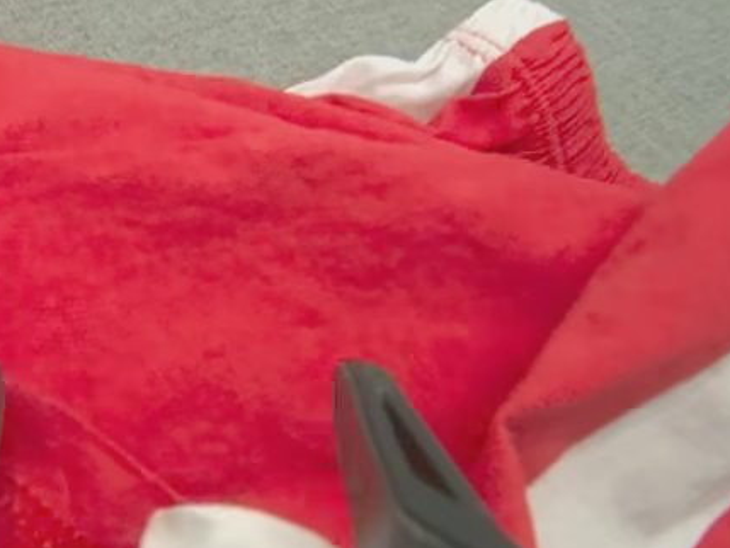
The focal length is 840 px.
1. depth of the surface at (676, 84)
29.2 cm.
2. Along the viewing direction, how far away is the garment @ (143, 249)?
13.5 cm.
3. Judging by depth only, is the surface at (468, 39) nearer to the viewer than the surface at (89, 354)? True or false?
False.
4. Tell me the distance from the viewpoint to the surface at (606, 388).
13.1 cm.
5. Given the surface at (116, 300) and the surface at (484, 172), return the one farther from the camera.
The surface at (484, 172).
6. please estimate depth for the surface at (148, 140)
14.0 cm.
